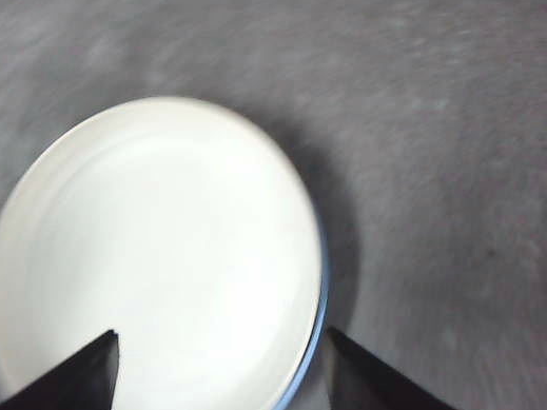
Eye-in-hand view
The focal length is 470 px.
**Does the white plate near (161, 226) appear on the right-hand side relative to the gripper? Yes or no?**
no

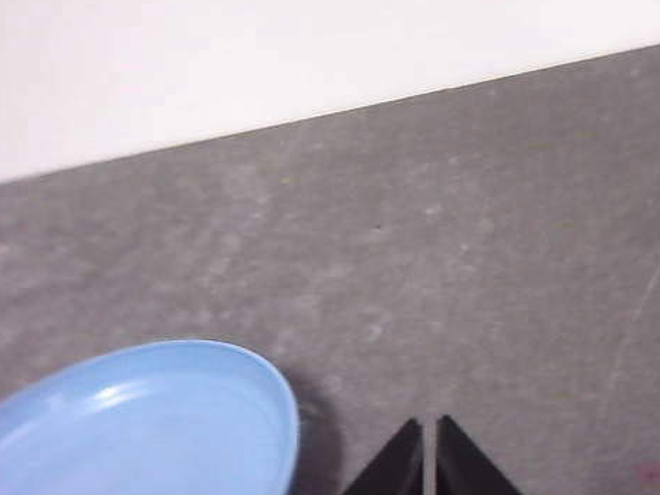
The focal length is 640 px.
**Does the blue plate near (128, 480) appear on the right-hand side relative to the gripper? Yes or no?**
no

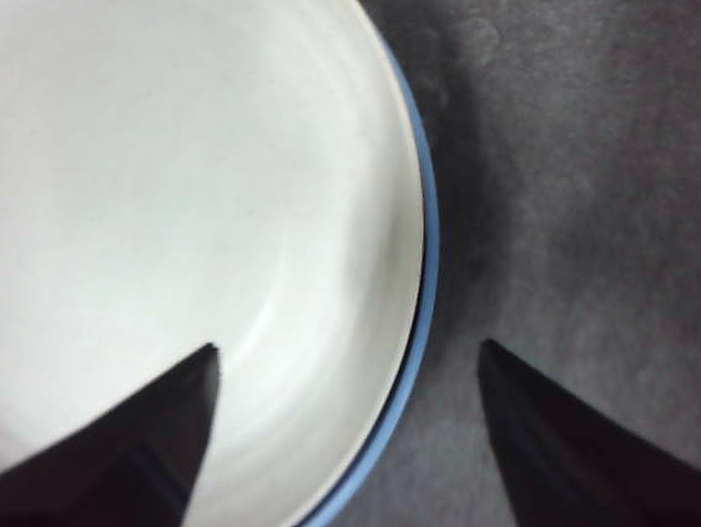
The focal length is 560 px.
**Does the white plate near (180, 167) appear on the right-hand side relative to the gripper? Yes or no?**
no

